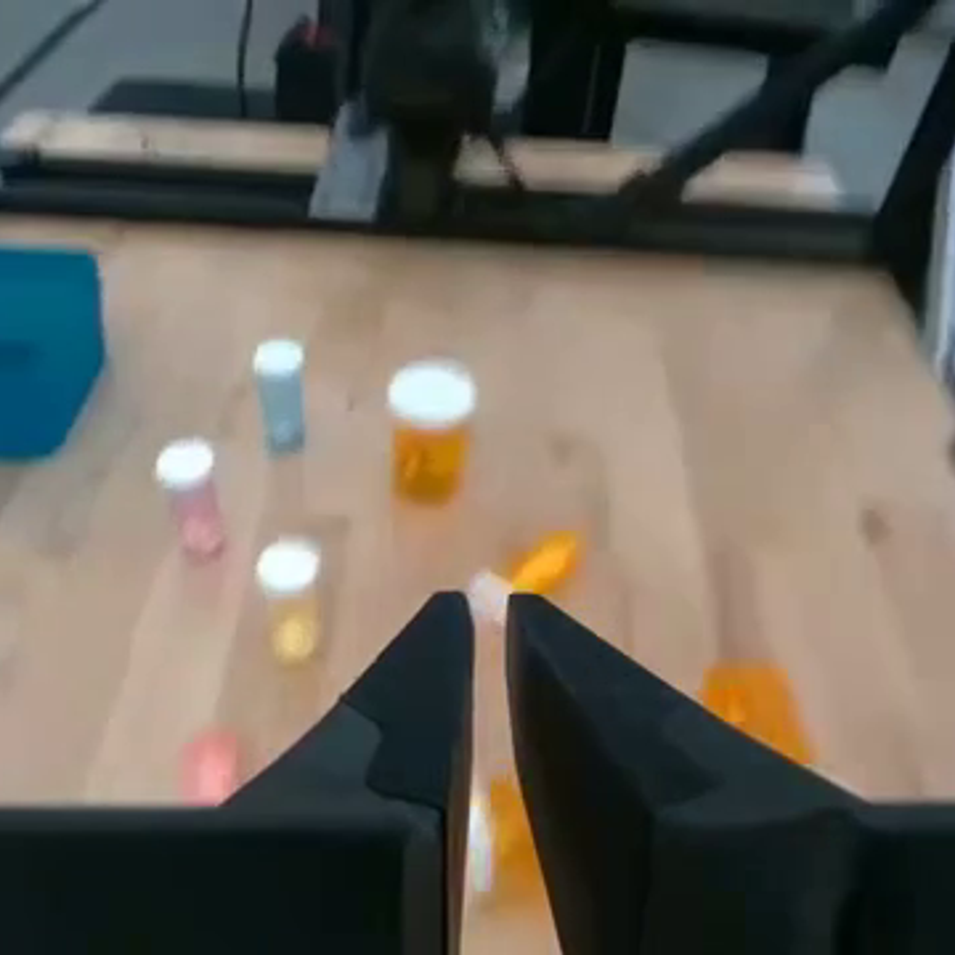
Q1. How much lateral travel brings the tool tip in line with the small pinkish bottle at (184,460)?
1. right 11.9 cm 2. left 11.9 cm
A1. 2.

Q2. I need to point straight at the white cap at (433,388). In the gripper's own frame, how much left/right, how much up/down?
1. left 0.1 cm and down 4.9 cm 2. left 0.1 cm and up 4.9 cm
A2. 1.

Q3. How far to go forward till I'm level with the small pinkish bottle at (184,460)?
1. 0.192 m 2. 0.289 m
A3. 2.

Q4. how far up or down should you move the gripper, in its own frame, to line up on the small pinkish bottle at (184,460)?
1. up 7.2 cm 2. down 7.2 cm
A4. 2.

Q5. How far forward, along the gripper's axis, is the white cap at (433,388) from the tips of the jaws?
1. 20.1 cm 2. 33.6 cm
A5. 2.

